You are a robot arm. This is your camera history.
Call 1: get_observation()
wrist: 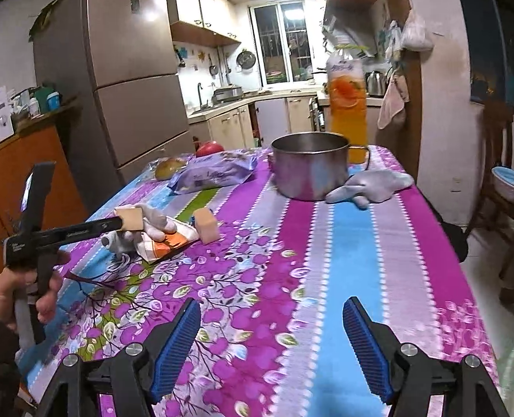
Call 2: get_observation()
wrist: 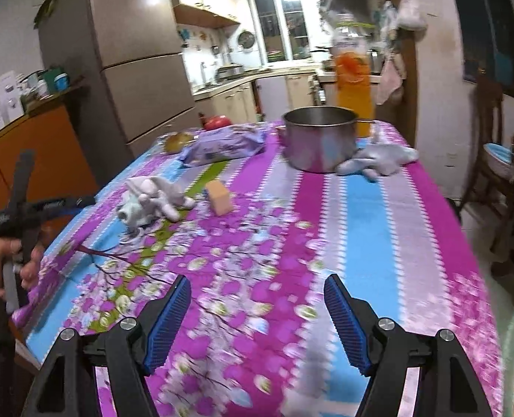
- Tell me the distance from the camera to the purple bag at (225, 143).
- 46.4 cm
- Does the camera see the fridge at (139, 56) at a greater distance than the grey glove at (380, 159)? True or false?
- true
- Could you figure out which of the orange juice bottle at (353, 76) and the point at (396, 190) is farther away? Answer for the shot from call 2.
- the orange juice bottle at (353, 76)
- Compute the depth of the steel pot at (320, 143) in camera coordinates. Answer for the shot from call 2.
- 34.3 cm
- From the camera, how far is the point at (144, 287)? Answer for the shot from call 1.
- 28.3 cm
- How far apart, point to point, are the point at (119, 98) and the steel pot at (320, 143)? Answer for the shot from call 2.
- 83.5 cm
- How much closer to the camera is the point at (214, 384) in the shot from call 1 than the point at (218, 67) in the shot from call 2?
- 258.5 cm
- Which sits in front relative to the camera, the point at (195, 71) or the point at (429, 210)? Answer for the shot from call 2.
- the point at (429, 210)
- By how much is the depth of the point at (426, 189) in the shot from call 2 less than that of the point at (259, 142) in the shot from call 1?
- 278.6 cm
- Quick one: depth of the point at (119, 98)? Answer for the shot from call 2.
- 72.9 cm
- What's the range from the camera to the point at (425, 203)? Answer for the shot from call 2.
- 27.0 cm
